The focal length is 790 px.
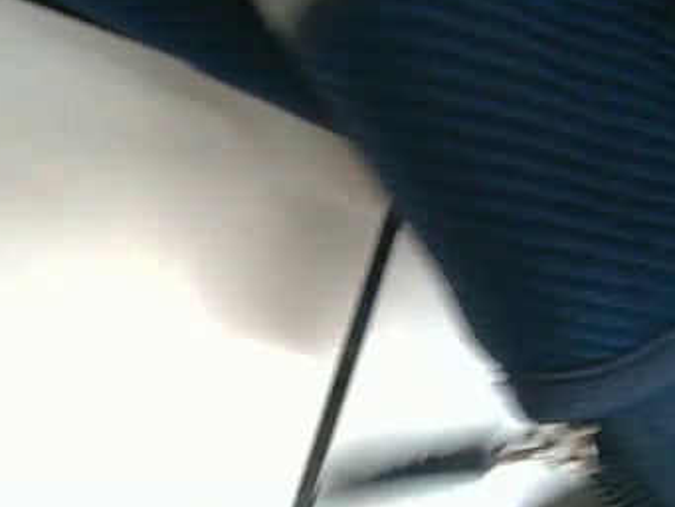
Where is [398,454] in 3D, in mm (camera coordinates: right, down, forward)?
(12, 41, 157)

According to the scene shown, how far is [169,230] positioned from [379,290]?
0.042 meters

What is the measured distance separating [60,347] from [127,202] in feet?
0.097

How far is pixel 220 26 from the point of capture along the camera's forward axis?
0.444 ft

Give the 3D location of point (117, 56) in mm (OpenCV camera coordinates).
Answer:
(-41, -36, 146)

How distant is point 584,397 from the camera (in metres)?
0.101

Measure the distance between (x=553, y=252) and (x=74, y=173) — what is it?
90 mm

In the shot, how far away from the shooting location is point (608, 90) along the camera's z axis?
0.103 m

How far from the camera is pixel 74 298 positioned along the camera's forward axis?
0.476ft

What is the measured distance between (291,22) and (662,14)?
0.049 metres

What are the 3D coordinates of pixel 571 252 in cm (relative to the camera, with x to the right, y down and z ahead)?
(2.9, 0.0, 9.8)

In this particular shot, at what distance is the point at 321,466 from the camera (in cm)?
15.5

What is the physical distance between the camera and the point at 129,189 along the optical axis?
0.147 meters

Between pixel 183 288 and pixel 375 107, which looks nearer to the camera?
pixel 375 107

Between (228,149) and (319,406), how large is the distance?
53 millimetres

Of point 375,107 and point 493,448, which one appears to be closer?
point 375,107

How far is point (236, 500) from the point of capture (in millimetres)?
151

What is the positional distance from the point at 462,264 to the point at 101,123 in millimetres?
78

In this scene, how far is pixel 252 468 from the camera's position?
5.98 inches

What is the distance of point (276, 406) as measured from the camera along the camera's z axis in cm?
15.3
